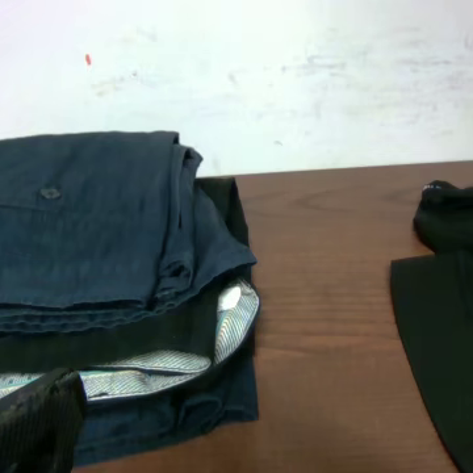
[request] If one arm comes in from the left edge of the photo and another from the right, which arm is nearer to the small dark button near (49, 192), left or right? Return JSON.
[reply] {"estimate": "left"}
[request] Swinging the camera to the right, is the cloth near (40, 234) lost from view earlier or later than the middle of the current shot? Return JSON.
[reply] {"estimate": "earlier"}
